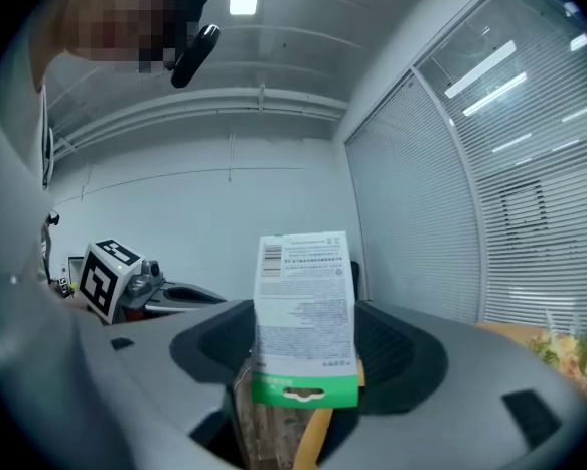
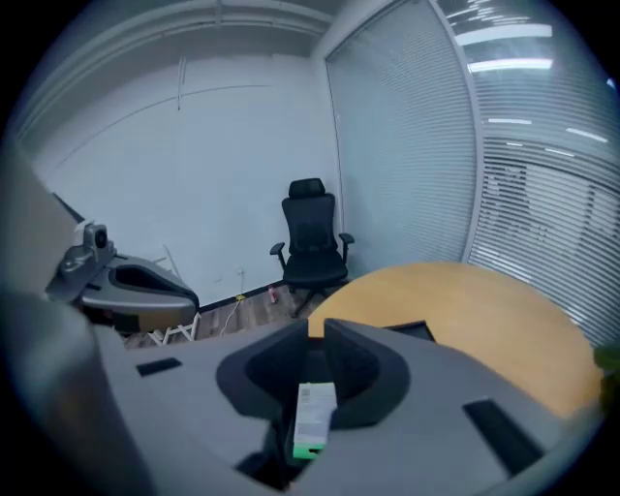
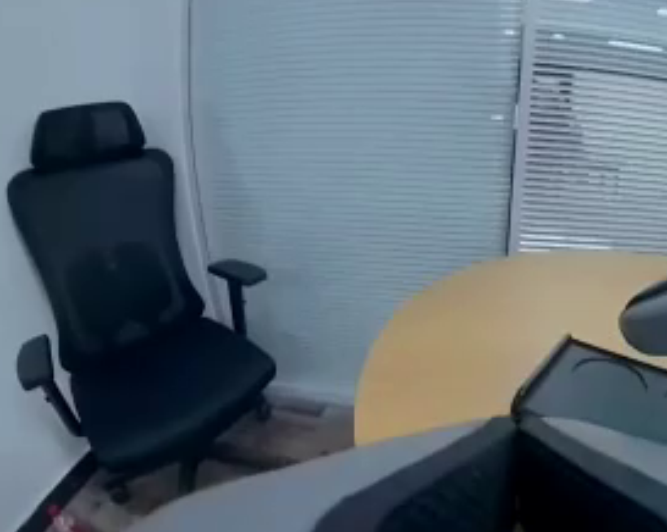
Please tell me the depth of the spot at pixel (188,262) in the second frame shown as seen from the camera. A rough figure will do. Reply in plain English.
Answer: It's 4 ft away.
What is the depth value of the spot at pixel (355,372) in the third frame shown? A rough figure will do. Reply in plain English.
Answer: 5 ft.
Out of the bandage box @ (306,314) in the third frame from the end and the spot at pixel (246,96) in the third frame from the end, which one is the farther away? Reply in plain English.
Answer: The spot at pixel (246,96) in the third frame from the end is deeper.
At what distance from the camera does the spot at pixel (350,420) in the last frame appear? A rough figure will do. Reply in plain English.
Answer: It's roughly 5 ft from the lens.
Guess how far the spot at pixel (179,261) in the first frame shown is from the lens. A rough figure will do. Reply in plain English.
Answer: 4 ft.
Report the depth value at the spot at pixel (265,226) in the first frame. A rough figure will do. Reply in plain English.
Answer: Looks like 5 ft.
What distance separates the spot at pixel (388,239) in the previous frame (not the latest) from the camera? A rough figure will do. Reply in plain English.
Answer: It's 3 ft away.
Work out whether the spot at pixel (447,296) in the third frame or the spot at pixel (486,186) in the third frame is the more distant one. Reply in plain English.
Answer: The spot at pixel (486,186) in the third frame is the more distant one.
